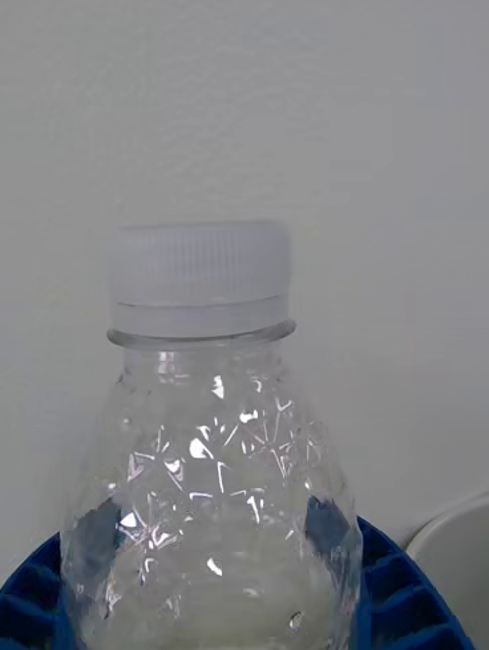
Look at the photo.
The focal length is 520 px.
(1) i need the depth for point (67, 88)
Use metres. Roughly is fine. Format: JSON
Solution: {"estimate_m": 0.17}
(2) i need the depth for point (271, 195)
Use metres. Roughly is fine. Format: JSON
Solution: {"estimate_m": 0.21}
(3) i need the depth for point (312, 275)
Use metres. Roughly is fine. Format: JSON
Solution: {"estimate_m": 0.23}
